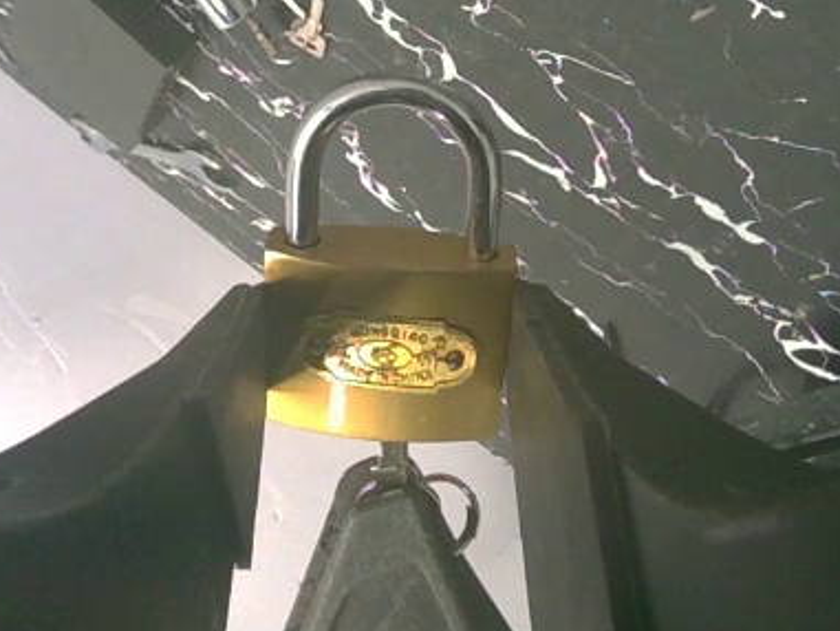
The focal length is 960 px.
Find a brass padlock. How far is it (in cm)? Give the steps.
Pixel: (395, 296)
Endpoints: (265, 260), (514, 260)
Size in the image = 514 - 265 = 249 px
Real size ≈ 3.6 cm
Depth = focal length · real size / size in the image = 960 · 3.6 / 249 = 13.9 cm
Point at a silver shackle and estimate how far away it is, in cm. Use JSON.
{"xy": [362, 95], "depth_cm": 12.9}
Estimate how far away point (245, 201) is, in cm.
63.4
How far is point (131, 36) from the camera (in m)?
0.488
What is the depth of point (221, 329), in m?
0.119
